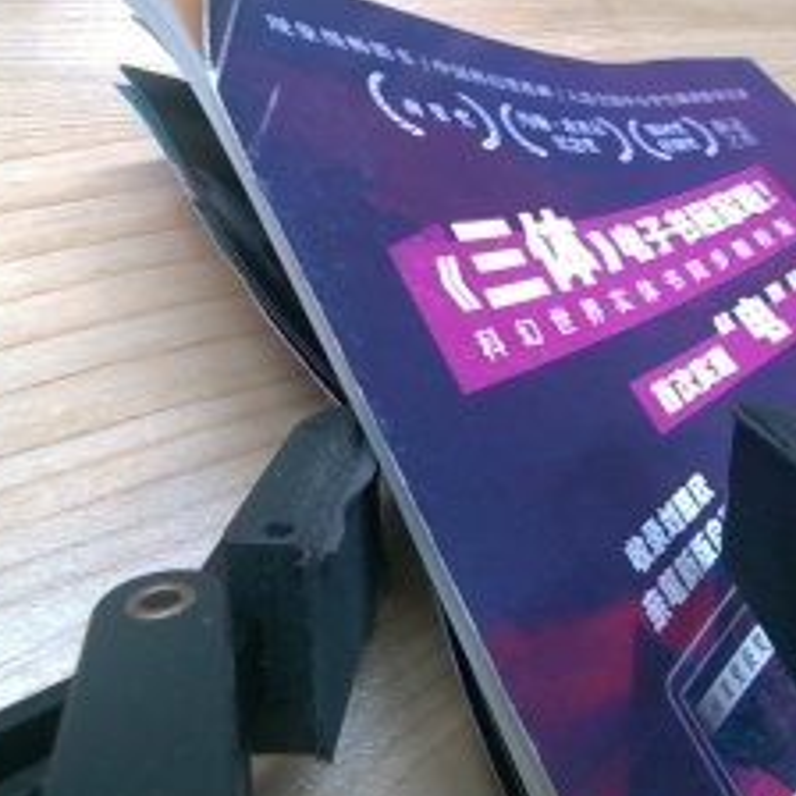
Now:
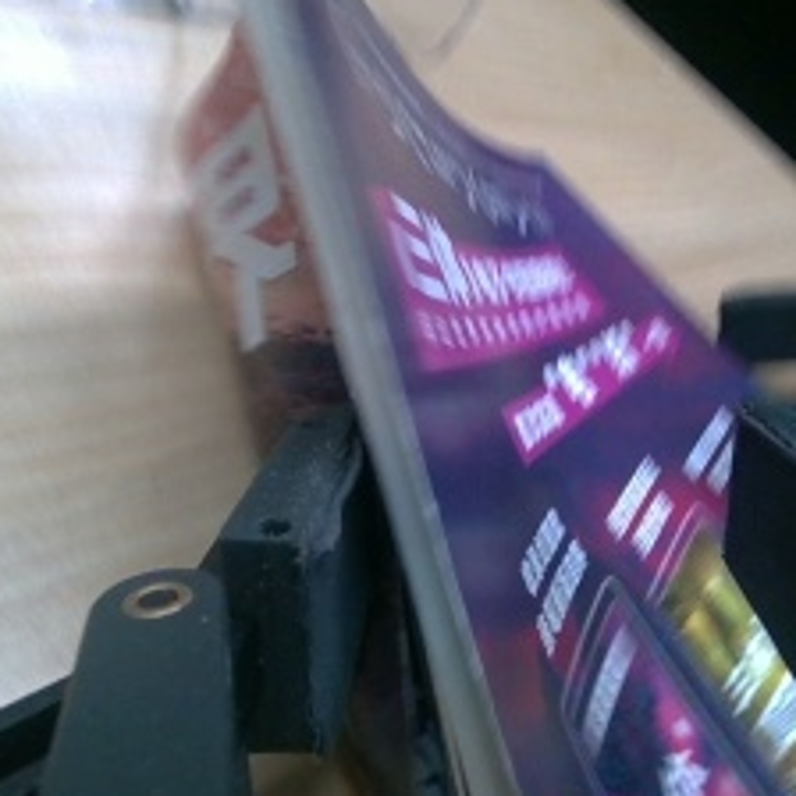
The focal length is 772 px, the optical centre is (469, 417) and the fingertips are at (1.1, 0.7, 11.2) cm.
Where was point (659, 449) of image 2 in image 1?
out of view
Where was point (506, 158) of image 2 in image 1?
[691, 85]
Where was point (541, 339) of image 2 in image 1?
[719, 280]
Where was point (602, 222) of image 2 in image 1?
out of view
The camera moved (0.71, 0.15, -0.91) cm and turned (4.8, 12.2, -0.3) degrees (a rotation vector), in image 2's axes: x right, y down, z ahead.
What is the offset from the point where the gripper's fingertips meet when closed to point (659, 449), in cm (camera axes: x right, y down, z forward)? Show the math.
In image 1: out of view, so can't triangulate
Estimated depth ~ 17.3 cm
Right of the camera = (x - centre x) * depth / focal length = (659 - 469) * 17.3 / 772 = 4.3 cm
Down from the camera = (y - centre y) * depth / focal length = (449 - 417) * 17.3 / 772 = 0.7 cm
Offset = (right, down, depth) - fingertips = (4.3, 0.7, 17.3) - (1.1, 0.7, 11.2) = (3.2, 0.0, 6.1) cm
Would closing now pinch that exact spot? no
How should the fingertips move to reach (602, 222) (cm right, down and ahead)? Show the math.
In image 1: out of view, so can't triangulate
Estimated depth ~ 24.6 cm
Right of the camera = (x - centre x) * depth / focal length = (602 - 469) * 24.6 / 772 = 4.2 cm
Down from the camera = (y - centre y) * depth / focal length = (222 - 417) * 24.6 / 772 = -6.2 cm
Offset = (right, down, depth) - fingertips = (4.2, -6.2, 24.6) - (1.1, 0.7, 11.2) = (3.1, -6.9, 13.4) cm
Would closing now pinch that exact spot? no
